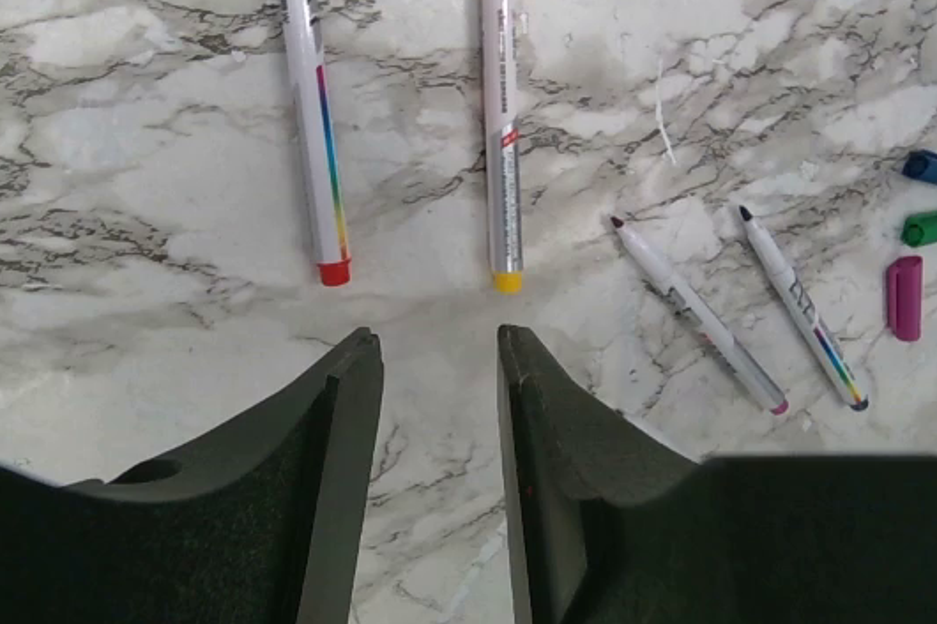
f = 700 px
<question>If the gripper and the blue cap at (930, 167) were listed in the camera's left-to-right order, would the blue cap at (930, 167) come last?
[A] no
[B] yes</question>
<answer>B</answer>
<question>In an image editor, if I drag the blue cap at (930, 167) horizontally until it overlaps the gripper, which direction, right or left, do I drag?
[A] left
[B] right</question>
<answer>A</answer>
